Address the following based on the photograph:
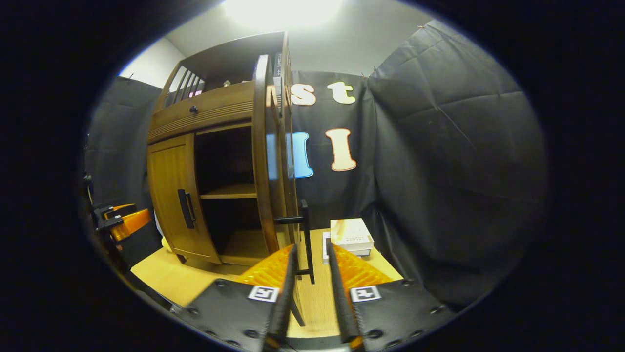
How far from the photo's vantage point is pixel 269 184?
0.128m

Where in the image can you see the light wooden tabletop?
[195,283]

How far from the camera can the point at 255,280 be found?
7.5cm

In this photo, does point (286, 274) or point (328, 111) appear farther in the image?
point (328, 111)

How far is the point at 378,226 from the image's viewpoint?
1088 millimetres

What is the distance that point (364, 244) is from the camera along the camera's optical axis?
1.842ft

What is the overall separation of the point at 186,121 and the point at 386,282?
0.590 m

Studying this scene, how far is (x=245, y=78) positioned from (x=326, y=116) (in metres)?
0.641

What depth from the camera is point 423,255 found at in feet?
1.902

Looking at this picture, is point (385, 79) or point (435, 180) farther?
point (385, 79)

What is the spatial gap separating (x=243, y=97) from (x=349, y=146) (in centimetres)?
85.4

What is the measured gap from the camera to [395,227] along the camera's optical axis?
87.1cm

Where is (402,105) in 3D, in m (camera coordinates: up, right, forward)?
(0.486, 0.515, 0.710)

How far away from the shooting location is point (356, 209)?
3.782 feet

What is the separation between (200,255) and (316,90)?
1386mm

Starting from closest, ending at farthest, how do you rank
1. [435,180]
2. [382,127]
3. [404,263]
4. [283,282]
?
1. [283,282]
2. [435,180]
3. [404,263]
4. [382,127]

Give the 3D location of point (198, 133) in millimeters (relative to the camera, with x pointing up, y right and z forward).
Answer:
(156, -342, 358)

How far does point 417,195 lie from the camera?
2.227ft
